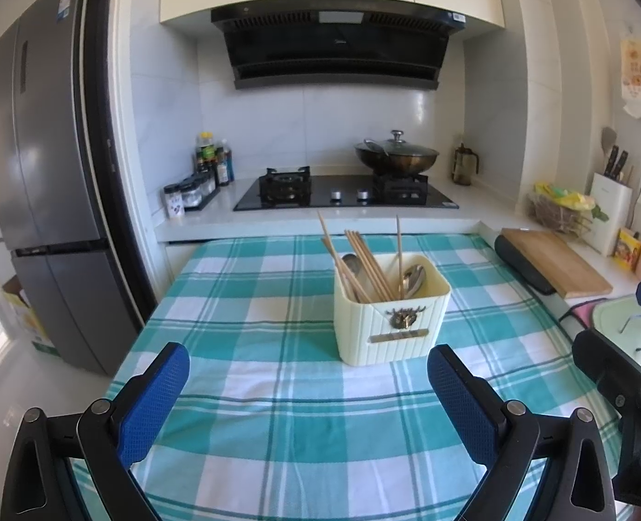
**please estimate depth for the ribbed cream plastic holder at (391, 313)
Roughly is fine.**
about 14 in

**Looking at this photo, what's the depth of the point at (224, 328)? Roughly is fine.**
about 19 in

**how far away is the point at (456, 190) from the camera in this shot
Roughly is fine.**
about 42 in

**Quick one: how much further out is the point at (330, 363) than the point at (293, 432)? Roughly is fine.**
about 4 in

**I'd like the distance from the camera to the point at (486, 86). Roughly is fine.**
about 35 in

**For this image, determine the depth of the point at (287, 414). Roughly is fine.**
about 13 in

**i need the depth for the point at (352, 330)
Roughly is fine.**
about 15 in

